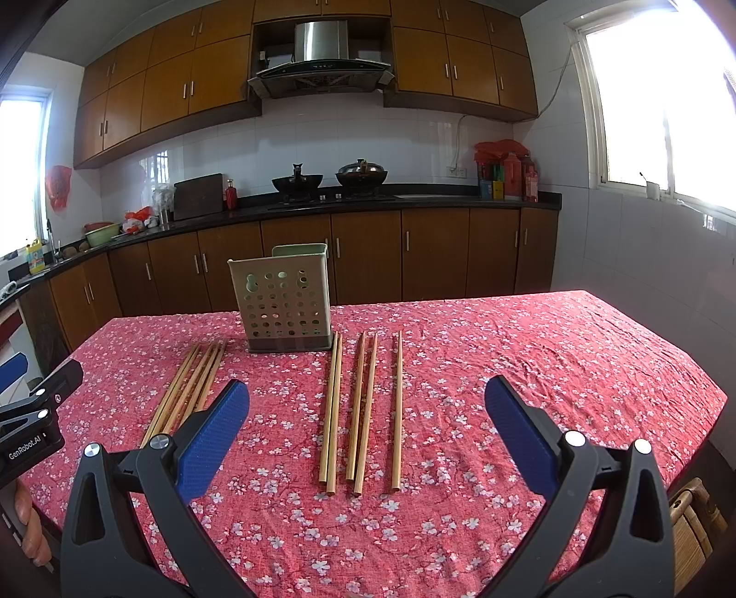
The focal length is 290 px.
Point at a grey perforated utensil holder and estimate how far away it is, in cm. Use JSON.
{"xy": [282, 293], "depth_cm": 36.5}
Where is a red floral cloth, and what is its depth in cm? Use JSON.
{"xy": [445, 511], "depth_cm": 17.0}
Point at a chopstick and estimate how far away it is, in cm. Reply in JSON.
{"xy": [371, 370], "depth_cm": 34.5}
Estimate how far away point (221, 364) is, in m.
0.367
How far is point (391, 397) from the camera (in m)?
0.305
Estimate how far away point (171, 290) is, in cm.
142.2
